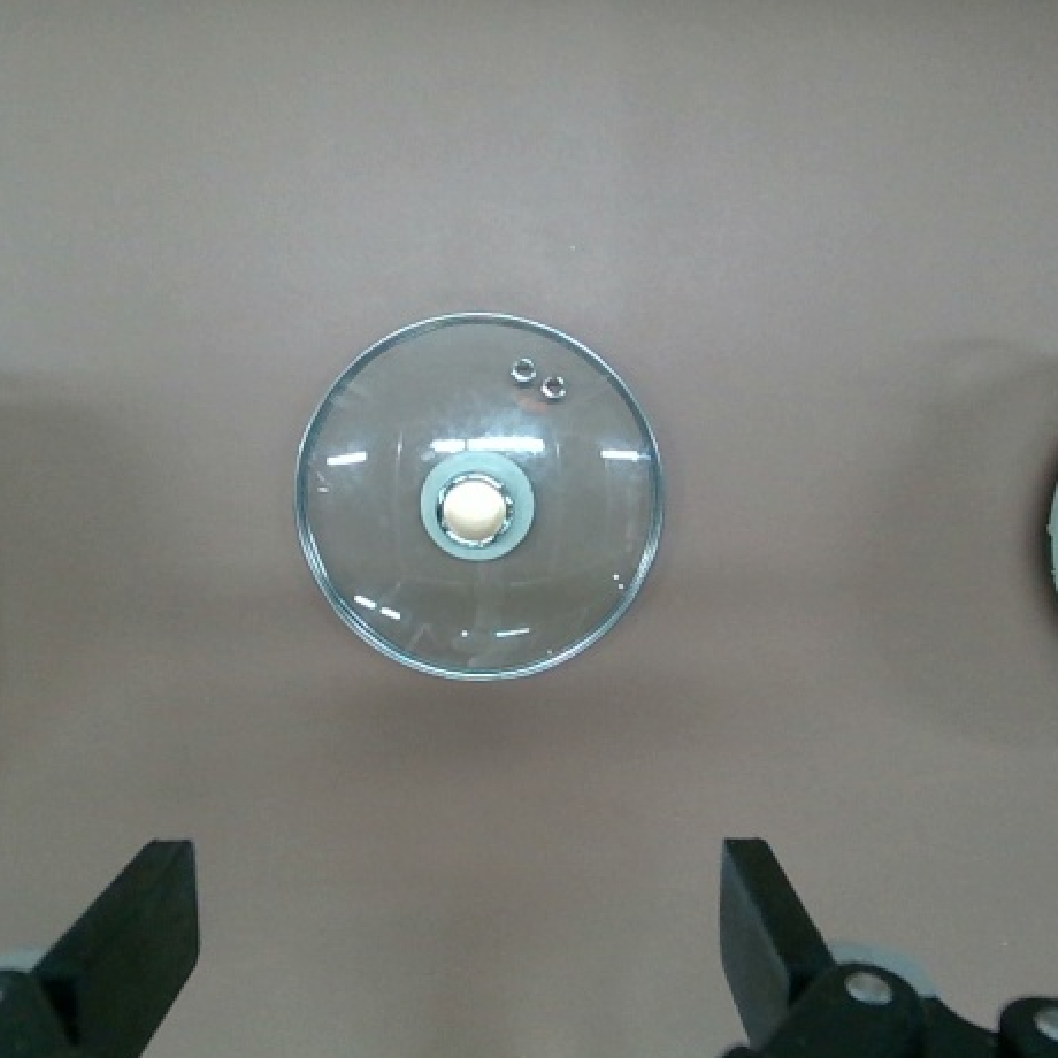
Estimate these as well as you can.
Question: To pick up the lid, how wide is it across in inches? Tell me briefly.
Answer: In reality, the lid is 9.3 in wide.

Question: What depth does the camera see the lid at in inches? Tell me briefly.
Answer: The lid has a depth from the camera of 21.4 in.

